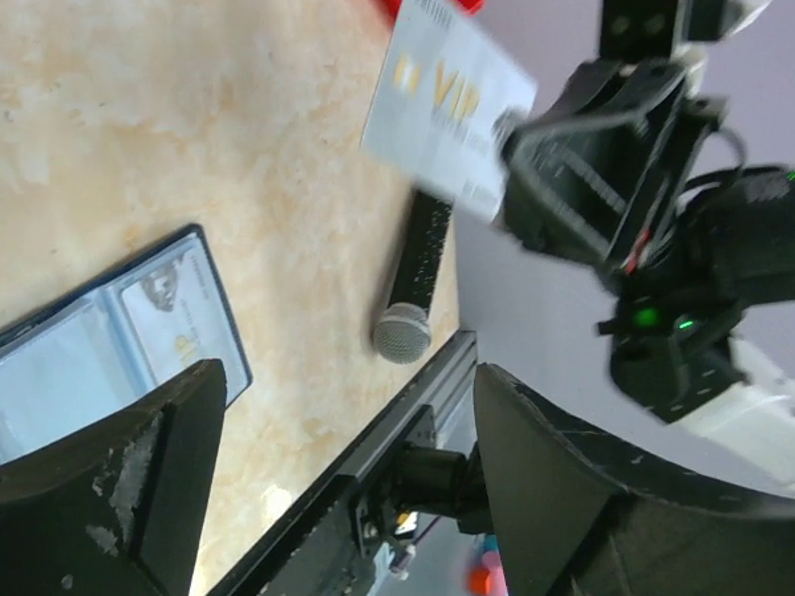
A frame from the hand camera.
camera depth of the pale credit card: 0.191 m
the pale credit card side-to-side offset: right: 0.036 m
